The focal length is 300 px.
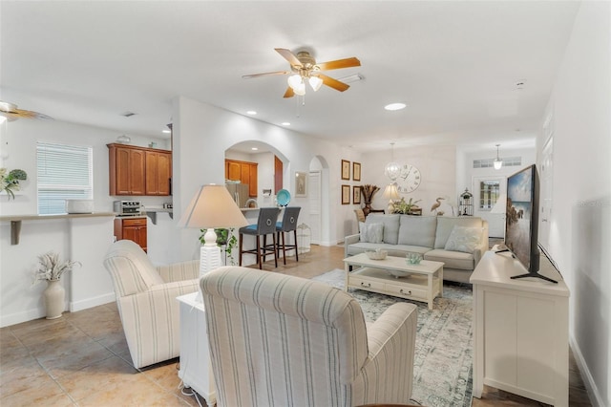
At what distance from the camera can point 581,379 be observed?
1.95 metres

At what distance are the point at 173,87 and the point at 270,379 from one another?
11.0 feet

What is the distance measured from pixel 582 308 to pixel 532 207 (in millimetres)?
1010

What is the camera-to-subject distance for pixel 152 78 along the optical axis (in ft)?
10.4

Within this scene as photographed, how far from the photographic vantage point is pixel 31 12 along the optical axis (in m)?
2.01

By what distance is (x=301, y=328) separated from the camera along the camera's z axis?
1.02m

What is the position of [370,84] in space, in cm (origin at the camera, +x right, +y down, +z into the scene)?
(74, -135, 337)

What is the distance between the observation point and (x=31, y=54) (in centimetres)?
260

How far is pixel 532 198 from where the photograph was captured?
1.69 metres

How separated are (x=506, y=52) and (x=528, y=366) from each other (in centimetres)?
246

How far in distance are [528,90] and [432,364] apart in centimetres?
336

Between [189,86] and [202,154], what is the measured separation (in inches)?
36.7

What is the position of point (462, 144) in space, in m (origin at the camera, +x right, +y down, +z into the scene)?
(3.93, -1.47, 7.42)

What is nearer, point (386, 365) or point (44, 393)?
point (386, 365)

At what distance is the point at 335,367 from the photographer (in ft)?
3.26

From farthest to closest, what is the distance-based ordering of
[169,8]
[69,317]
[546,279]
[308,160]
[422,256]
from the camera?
[308,160] → [422,256] → [69,317] → [169,8] → [546,279]

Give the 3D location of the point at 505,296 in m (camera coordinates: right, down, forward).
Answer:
(1.15, 0.54, 1.71)

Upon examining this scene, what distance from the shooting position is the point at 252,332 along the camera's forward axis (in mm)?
1160

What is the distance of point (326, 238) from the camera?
7.33 m

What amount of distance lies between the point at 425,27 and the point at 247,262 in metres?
4.28

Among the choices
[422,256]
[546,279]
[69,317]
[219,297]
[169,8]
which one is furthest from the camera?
[422,256]

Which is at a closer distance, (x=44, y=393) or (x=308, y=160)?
(x=44, y=393)

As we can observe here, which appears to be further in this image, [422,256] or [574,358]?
[422,256]
